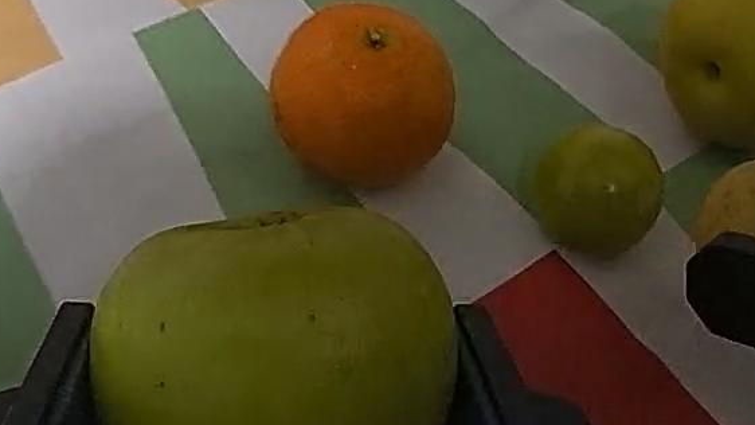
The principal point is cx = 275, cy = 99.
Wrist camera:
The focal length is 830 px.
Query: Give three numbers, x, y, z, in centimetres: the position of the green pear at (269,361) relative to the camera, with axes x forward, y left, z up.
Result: (9.0, 0.0, -2.8)
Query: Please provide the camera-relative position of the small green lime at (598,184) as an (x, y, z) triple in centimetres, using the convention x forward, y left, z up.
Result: (16.4, -6.9, -1.5)
